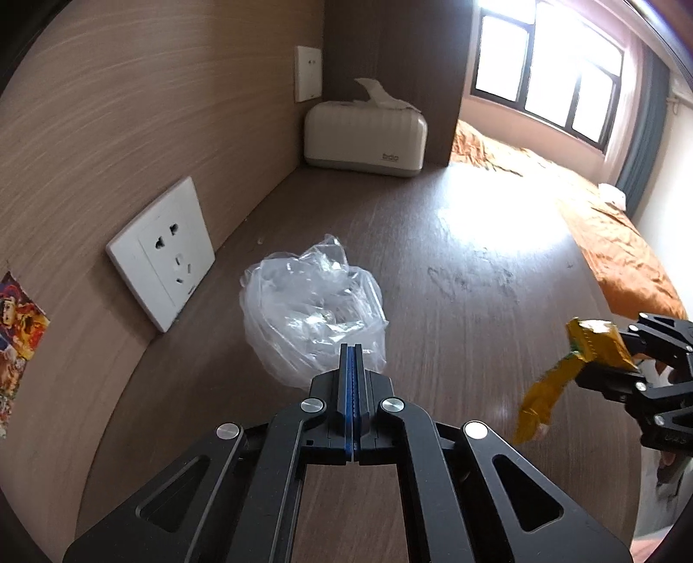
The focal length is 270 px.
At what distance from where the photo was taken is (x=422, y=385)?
0.507ft

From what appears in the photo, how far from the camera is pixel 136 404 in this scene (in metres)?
0.128

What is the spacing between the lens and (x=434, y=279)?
217 mm

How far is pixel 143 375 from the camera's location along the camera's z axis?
0.143 meters

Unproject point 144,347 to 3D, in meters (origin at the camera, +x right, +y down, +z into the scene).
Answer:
(-0.151, 0.042, 0.154)

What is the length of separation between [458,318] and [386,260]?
8.0cm

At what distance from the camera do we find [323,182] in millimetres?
327

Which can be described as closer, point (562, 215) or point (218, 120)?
point (218, 120)

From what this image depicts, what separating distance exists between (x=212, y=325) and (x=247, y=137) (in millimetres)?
184

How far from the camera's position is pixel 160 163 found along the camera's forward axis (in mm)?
134

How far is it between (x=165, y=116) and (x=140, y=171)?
42 mm

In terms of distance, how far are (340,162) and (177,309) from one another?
0.285 meters

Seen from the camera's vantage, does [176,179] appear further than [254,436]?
Yes

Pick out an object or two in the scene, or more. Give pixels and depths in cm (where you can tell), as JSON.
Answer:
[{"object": "worktop", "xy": [476, 269], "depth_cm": 22.9}, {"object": "wall socket", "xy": [162, 251], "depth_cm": 15.0}, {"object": "crumpled clear plastic bag", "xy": [310, 310]}]

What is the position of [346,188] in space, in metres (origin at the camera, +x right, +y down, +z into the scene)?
(0.000, -0.128, 0.319)

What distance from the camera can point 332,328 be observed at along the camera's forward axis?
0.449 feet

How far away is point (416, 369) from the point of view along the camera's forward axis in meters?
0.162

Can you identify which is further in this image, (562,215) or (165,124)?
(562,215)
